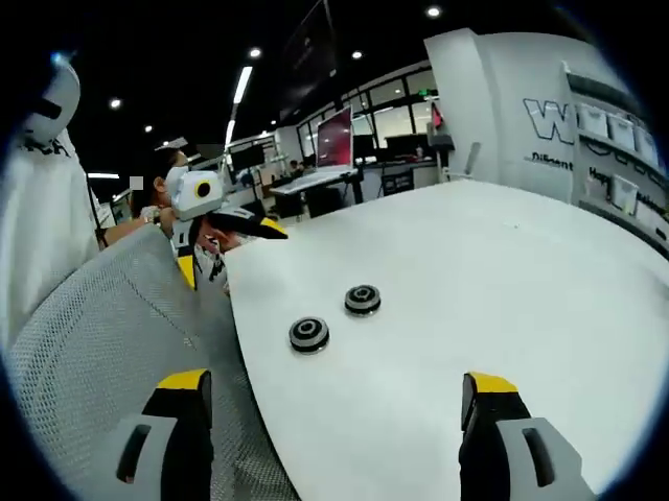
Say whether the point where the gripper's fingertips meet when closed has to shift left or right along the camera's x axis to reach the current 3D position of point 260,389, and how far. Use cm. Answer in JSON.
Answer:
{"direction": "left", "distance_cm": 7.6}

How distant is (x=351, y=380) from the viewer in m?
0.172

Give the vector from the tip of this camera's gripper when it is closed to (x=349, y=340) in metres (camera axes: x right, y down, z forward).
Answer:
(0.008, 0.017, 0.088)

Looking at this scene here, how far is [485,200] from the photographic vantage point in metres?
0.523

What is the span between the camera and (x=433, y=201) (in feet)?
1.878

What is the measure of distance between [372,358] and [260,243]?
1.377 feet

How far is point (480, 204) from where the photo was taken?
502mm

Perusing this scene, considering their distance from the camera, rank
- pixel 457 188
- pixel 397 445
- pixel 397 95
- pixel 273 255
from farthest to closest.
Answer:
pixel 397 95 → pixel 457 188 → pixel 273 255 → pixel 397 445

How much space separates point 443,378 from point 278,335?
17.8cm

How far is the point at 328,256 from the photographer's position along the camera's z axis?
389 mm

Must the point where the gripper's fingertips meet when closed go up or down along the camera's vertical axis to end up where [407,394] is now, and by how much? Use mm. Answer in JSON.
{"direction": "down", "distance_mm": 43}

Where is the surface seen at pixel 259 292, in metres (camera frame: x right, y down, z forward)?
(-0.119, 0.046, 0.323)

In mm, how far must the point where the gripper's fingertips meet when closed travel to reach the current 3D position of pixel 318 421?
68

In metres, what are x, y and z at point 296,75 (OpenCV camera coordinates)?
(-0.649, -2.945, 2.507)

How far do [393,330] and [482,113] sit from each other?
75.39 inches

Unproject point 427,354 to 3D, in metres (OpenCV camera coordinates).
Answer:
(0.081, 0.083, 0.178)

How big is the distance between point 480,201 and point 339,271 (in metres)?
0.480

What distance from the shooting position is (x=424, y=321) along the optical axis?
213 mm

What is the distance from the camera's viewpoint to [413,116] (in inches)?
106.10

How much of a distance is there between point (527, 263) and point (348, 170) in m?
0.583

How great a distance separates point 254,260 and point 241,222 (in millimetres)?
147

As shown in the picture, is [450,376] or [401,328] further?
[401,328]

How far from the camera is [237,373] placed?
0.208m

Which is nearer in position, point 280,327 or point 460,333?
point 460,333

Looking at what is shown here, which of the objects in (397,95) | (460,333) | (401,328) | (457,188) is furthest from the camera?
(397,95)

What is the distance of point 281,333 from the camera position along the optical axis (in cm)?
23.9
